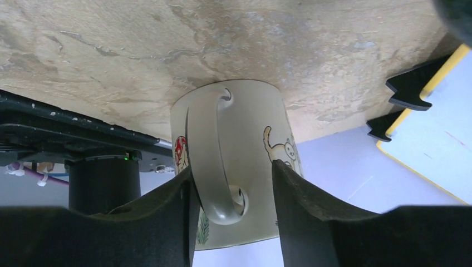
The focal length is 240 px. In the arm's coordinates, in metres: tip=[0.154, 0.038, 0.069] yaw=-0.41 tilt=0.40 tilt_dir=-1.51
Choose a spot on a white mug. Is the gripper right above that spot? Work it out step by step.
White mug: at (231, 132)
Where the gripper would land: (237, 162)
Error right in the picture ~ 0.000 m
Error up in the picture ~ 0.000 m
Picture right, in the arm's axes = (cos(yaw), sin(yaw)) = (cos(-0.41), sin(-0.41)) = (0.917, -0.399)
Picture up, in the arm's axes = (-sin(yaw), cos(yaw)) = (0.399, 0.917)
Move = error right * picture right + error up * picture up = 0.000 * (0.917, -0.399) + 0.000 * (0.399, 0.917) = (0.000, 0.000) m
Target = tip + move = (0.154, 0.038) + (0.000, 0.000) = (0.154, 0.038) m
Distance to move = sqrt(0.000**2 + 0.000**2) = 0.000 m
Lined up (within 0.02 m)? 0.000 < 0.02, so yes
